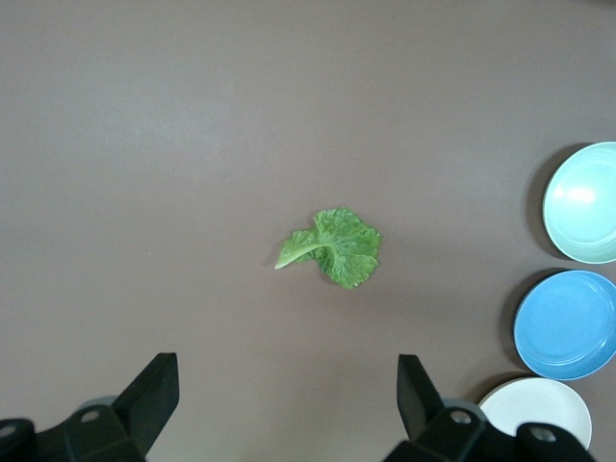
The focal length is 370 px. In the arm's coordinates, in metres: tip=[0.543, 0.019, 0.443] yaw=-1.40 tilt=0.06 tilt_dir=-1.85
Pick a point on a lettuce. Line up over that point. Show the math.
Lettuce: at (336, 248)
Where the gripper would land: (291, 243)
Gap right in the image ~ 0.072 m
Gap up in the image ~ -0.009 m
Image right, in the arm's axes = (cos(yaw), sin(yaw)) = (cos(-1.40), sin(-1.40)) = (0.170, -0.985)
Image up, in the arm's axes = (-sin(yaw), cos(yaw)) = (0.985, 0.170)
Move = gap right * image right + gap up * image up = 0.072 * (0.170, -0.985) + (-0.009) * (0.985, 0.170) = (0.003, -0.072) m
Goal = tip + move = (0.543, 0.019) + (0.003, -0.072) = (0.546, -0.053) m
Distance to move = sqrt(0.003**2 + (-0.072)**2) = 0.072 m
Lined up to begin with (within 0.02 m)? 0.072 >= 0.02, so no
